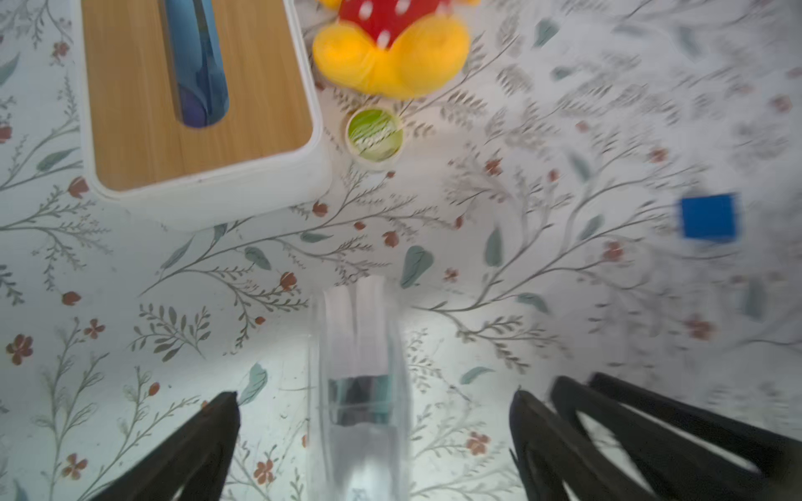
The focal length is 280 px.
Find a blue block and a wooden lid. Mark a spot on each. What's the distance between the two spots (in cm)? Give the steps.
Blue block: at (708, 213), depth ≈ 20.5 cm
Wooden lid: at (148, 150), depth ≈ 14.0 cm
Offset in the image plane ≈ 35.7 cm
Depth offset = 20.5 - 14.0 = 6.5 cm
Total distance = √(offset in the image plane² + depth offset²) = √(35.7² + 6.5²) = 36.3 cm
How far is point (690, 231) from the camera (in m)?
0.203
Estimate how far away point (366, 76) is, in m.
0.179
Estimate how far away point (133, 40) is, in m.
0.153
